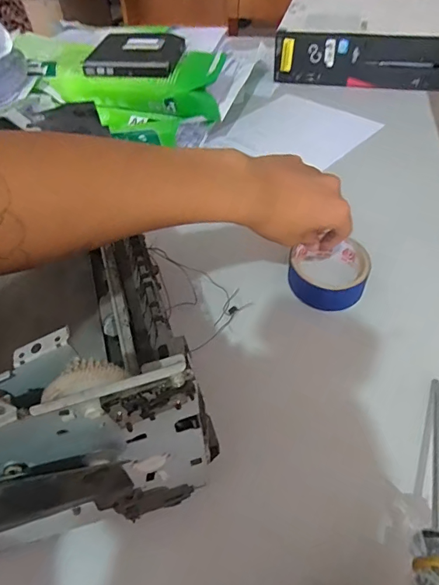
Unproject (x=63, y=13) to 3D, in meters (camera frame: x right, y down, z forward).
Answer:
(-0.773, -1.389, 2.047)

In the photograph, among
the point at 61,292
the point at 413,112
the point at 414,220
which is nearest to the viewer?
the point at 61,292

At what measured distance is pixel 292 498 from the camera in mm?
324

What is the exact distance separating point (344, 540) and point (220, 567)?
91 millimetres

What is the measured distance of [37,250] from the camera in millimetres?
206

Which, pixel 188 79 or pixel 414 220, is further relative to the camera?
pixel 188 79

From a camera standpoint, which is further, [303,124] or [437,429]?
[303,124]

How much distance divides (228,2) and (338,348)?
78.47 inches

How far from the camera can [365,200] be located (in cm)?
58.8

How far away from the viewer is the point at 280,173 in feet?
1.044

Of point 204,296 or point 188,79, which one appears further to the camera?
point 188,79

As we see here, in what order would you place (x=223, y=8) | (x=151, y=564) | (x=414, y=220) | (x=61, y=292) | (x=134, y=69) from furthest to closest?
(x=223, y=8) → (x=134, y=69) → (x=414, y=220) → (x=61, y=292) → (x=151, y=564)

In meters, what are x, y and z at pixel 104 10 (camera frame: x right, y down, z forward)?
(-0.593, -1.459, 2.129)

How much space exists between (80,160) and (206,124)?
1.642 ft

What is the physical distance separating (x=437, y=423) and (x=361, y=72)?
73.3cm

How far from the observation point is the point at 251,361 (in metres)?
0.406

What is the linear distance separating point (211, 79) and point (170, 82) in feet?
0.207

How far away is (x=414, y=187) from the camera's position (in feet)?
1.958

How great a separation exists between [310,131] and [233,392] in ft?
1.741

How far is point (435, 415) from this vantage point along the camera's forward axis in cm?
33.9

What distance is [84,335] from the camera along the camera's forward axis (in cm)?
36.6

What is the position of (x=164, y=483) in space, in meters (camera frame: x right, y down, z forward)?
(-0.034, 0.119, 0.257)

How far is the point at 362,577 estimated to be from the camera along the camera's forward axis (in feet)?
0.911
